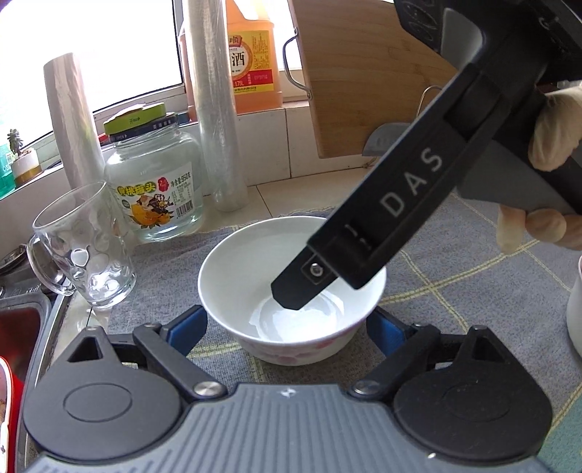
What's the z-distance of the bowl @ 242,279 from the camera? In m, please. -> Approx. 0.182 m
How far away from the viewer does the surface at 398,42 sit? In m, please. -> Approx. 0.293 m
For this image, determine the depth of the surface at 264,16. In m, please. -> Approx. 0.282 m
